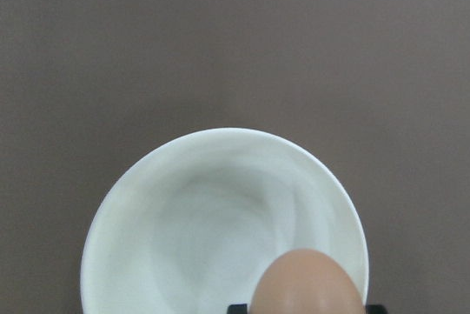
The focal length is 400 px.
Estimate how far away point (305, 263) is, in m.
0.167
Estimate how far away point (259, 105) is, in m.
0.223
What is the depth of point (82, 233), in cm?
20.8
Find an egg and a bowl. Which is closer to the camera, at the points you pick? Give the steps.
Egg: pixel (305, 283), depth: about 15.9 cm
Bowl: pixel (174, 227), depth: about 20.3 cm
Compare the depths: 15.9 < 20.3
Answer: egg
